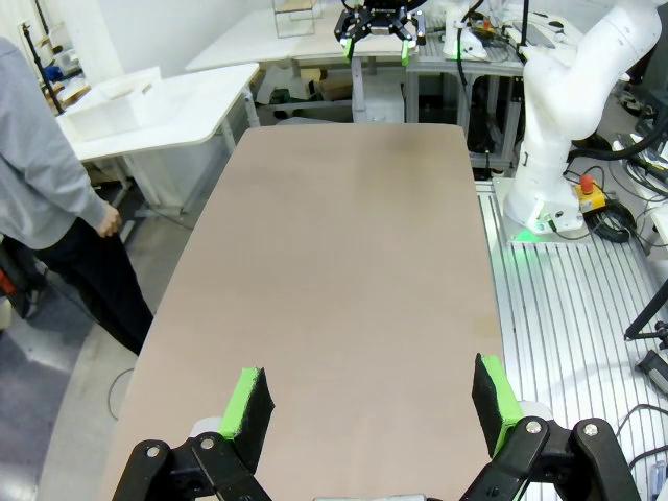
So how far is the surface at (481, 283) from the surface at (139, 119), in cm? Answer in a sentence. The segment joining the surface at (481, 283) and the surface at (139, 119) has a length of 123.9 cm.
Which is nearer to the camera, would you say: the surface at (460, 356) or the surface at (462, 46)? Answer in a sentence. Of the surface at (460, 356) and the surface at (462, 46), the one in front from the camera's view is the surface at (460, 356).
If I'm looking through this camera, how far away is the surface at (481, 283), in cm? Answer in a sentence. The surface at (481, 283) lies at roughly 61.9 cm from the camera.
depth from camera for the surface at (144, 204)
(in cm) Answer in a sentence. Relative to the camera, the surface at (144, 204) sits at a depth of 235.0 cm.
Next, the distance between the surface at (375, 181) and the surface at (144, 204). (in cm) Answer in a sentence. Measured in 3D, the distance from the surface at (375, 181) to the surface at (144, 204) is 207.6 cm.
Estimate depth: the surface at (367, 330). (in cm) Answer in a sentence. The surface at (367, 330) appears at a camera distance of 58.6 cm.
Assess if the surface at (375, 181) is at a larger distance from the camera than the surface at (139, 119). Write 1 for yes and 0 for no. 0
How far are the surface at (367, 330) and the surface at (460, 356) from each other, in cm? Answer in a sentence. In the real scene, the surface at (367, 330) and the surface at (460, 356) are separated by 15.0 cm, point to point.
